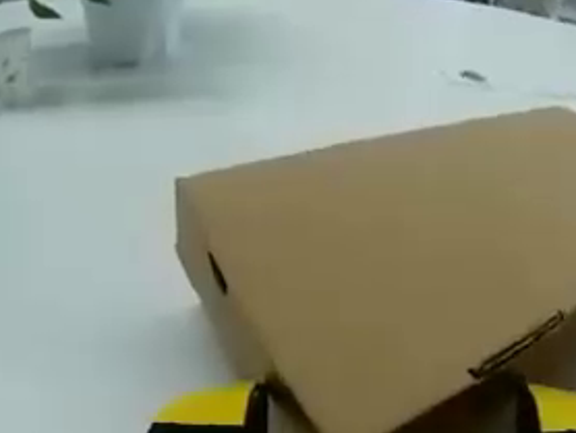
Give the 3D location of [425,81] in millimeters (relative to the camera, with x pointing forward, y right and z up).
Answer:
(540, 176, 178)

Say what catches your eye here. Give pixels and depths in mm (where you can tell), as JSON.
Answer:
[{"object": "brown cardboard shoe box", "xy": [427, 253], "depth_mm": 144}, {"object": "small white cup", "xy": [9, 63]}]

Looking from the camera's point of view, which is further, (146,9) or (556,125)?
(146,9)

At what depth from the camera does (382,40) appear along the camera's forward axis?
2.182 feet

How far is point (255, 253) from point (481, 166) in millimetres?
118

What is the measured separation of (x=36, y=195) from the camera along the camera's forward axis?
0.336 meters

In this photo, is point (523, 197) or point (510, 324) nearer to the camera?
point (510, 324)

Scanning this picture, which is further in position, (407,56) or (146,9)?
(407,56)

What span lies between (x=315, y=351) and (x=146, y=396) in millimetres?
146

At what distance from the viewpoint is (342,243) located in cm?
15.2

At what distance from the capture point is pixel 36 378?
21.5cm

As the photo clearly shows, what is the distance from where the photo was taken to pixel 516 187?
0.179m

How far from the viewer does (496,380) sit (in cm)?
10.5

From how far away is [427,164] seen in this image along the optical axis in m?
0.197

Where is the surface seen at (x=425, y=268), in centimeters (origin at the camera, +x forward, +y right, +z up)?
(13.8, 4.4, -1.7)

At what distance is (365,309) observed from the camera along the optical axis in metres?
0.125

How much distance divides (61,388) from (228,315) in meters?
0.143

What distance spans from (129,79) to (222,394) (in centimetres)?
48.8
